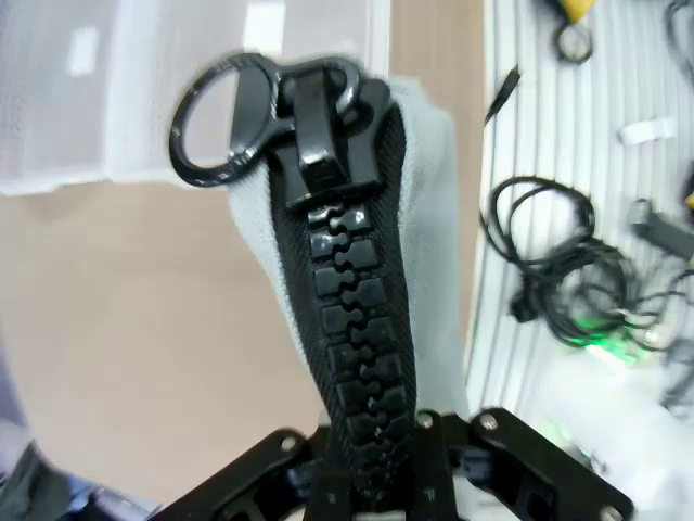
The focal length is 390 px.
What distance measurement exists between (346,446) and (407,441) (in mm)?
14

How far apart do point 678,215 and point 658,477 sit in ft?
1.297

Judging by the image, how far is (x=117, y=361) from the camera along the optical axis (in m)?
0.385

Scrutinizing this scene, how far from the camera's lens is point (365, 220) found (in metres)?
0.082

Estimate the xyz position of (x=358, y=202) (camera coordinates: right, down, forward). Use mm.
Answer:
(2, -14, 84)

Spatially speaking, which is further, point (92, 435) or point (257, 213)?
point (92, 435)

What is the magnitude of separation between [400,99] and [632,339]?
52.9cm

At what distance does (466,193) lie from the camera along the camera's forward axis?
334 mm

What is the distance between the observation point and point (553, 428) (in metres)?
0.515

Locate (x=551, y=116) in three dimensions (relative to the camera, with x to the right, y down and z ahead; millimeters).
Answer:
(266, -197, 443)

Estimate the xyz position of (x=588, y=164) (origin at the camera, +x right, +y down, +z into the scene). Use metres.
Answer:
(0.324, -0.138, 0.452)

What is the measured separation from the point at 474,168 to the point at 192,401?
14.59 inches

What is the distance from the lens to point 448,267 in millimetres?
122

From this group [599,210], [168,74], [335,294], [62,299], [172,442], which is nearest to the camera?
[335,294]

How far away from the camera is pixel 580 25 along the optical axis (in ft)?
1.288

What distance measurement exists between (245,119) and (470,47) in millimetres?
300

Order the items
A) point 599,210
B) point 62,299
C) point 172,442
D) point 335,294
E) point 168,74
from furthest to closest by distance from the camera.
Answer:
1. point 599,210
2. point 172,442
3. point 62,299
4. point 168,74
5. point 335,294

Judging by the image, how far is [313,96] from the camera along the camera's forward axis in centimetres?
8.3

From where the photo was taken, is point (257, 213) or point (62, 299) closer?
point (257, 213)

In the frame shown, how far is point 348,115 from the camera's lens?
8.6 centimetres

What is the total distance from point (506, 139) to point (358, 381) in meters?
0.455

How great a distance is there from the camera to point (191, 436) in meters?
0.402
